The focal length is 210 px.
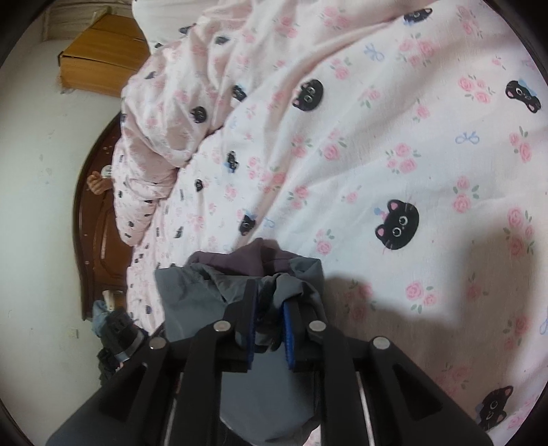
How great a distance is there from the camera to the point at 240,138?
262 millimetres

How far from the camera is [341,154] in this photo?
0.145 m

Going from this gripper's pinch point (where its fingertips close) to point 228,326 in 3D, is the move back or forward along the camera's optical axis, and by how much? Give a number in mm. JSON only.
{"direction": "back", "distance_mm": 49}

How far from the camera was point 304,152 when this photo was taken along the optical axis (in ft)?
0.581

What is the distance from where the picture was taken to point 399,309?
111 millimetres

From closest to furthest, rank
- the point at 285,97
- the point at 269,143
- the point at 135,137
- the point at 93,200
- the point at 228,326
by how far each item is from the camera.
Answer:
the point at 228,326 < the point at 285,97 < the point at 269,143 < the point at 135,137 < the point at 93,200

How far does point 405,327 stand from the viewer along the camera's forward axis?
105 millimetres

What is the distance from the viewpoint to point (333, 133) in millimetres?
148

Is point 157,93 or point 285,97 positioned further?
point 157,93

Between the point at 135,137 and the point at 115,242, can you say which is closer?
the point at 135,137

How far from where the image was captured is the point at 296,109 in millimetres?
170

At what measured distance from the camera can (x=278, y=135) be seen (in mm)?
196

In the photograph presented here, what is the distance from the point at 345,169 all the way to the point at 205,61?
0.917ft

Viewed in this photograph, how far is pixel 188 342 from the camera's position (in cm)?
7.5

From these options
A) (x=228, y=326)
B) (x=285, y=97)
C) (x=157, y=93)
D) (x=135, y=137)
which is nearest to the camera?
(x=228, y=326)

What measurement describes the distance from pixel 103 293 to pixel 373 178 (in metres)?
1.750

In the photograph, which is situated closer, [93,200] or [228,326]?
[228,326]

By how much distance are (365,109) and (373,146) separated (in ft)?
0.096

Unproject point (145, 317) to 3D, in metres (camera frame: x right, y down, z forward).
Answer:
(-0.447, 0.312, 0.618)

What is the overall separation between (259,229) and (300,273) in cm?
7.5

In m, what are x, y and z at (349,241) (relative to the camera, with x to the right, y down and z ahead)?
(0.059, 0.008, 0.146)

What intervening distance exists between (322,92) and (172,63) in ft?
1.373

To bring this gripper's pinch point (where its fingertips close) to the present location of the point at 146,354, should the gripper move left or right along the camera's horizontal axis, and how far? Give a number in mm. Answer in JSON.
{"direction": "left", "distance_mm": 48}

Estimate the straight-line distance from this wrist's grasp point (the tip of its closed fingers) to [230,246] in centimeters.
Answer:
15.7

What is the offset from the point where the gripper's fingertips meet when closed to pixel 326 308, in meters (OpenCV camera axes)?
(0.045, 0.025, 0.025)

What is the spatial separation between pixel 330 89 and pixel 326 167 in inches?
2.85

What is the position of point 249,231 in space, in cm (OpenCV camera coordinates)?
(-2.1, 0.0, 22.7)
